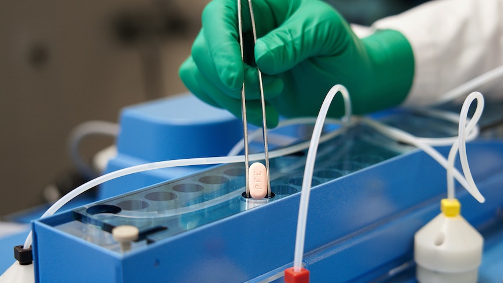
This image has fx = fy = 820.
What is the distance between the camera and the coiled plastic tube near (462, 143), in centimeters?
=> Roughly 42.3 centimeters from the viewpoint.
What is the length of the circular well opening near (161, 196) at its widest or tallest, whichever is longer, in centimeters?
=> That's around 1.6 centimeters.
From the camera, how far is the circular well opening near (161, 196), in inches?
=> 15.7 inches.
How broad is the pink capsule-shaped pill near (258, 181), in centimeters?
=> It's about 0.9 centimeters across.
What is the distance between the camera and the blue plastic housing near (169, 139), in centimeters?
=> Estimated at 55.1 centimeters.
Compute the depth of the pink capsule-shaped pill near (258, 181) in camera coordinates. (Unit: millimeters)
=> I'd estimate 392 millimeters.
